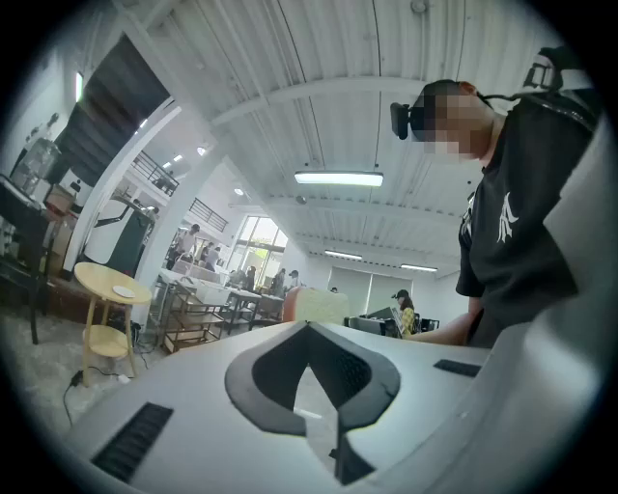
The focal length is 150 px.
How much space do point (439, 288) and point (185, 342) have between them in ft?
22.041

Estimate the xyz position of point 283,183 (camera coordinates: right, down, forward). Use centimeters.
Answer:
(-47.3, -114.5, 256.8)

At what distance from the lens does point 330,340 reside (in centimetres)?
7.8

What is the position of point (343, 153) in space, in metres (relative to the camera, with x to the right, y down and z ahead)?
(0.450, -1.201, 1.702)

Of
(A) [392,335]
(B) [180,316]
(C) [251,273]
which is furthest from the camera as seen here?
(C) [251,273]

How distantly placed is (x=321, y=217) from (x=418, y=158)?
2279mm

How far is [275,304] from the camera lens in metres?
3.472

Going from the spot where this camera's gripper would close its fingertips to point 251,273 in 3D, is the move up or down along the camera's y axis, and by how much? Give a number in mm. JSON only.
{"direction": "down", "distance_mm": 764}

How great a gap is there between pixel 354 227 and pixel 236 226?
5.212 m

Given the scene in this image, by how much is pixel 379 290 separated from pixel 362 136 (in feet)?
15.139

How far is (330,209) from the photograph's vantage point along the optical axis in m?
2.644

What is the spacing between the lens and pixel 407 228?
273.9 cm

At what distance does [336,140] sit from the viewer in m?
1.548

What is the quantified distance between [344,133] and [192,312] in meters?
2.817

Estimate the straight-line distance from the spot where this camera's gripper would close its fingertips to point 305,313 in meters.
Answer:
0.068

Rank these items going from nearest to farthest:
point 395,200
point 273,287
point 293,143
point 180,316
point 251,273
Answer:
point 180,316 < point 293,143 < point 395,200 < point 251,273 < point 273,287

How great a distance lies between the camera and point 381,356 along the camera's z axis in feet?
0.198

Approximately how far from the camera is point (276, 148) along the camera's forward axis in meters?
1.847

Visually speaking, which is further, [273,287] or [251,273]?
[273,287]

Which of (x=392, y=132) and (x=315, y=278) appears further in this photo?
(x=315, y=278)

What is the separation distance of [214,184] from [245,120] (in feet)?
19.187

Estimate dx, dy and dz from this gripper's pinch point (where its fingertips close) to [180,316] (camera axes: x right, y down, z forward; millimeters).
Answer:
(-1390, 720, 1055)

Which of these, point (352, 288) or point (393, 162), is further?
point (352, 288)

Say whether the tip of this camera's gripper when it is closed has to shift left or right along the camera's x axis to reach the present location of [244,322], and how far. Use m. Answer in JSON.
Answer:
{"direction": "left", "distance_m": 1.409}

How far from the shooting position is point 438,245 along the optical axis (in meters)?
2.913

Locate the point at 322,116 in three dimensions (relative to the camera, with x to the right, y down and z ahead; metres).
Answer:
(0.145, -1.429, 1.296)

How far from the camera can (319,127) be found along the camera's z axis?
1.445 m
